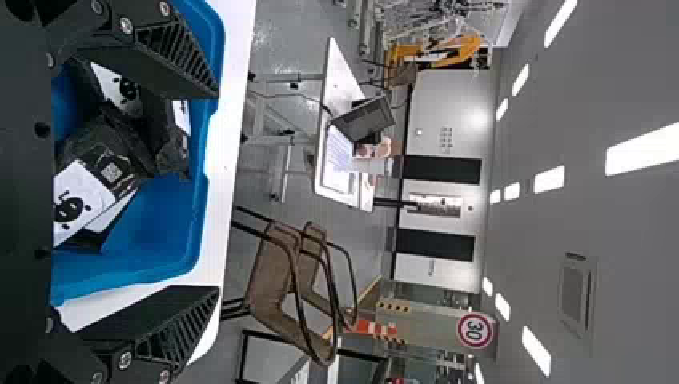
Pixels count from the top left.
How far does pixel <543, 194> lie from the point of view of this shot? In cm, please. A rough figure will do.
537 cm
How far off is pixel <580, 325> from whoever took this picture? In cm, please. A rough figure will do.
354 cm
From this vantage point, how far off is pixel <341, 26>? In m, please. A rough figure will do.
3.76 m
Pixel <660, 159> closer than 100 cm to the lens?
No
